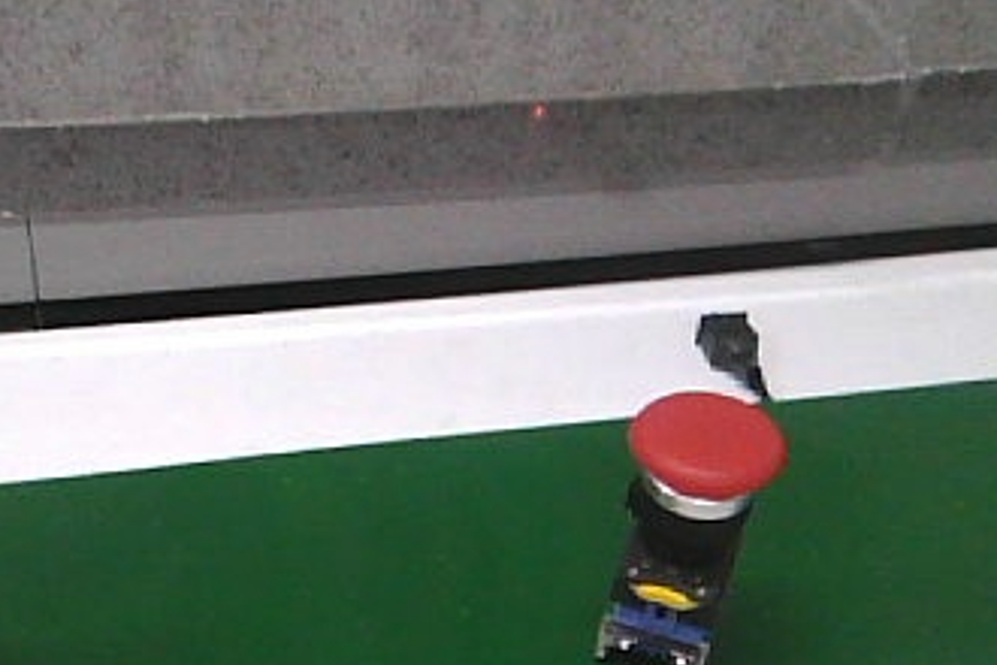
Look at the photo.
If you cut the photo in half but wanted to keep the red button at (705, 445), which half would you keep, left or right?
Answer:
right
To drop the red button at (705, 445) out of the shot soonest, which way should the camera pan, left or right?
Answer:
left
